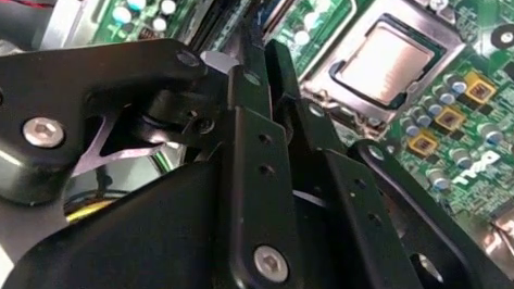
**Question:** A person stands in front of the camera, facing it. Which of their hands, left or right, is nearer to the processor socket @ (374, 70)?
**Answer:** Left.

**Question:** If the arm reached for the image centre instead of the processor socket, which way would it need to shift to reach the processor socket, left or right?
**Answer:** Right.

